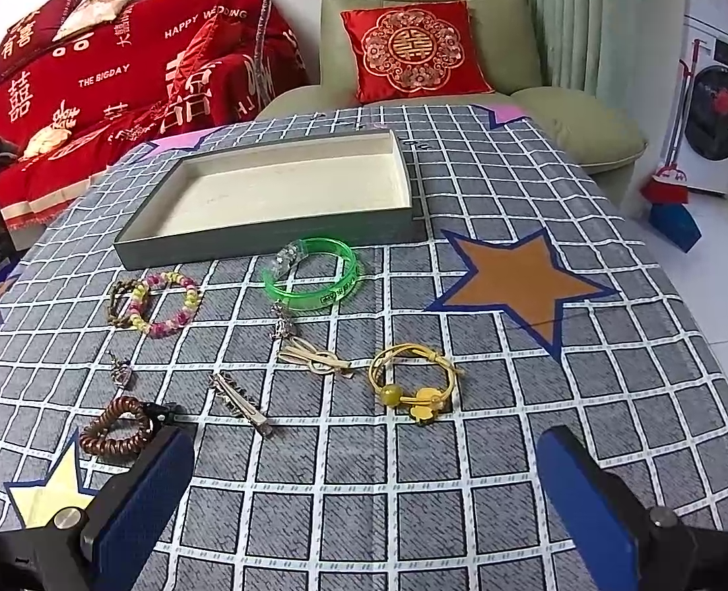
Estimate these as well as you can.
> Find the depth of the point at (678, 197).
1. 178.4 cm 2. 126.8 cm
2
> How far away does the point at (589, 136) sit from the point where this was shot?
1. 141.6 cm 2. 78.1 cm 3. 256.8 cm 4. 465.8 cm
2
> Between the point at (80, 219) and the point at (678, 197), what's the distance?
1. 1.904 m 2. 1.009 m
1
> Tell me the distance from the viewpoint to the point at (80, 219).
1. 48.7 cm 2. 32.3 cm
1
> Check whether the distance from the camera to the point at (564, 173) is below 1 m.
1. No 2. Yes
2
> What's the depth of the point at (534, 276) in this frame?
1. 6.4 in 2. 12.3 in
2
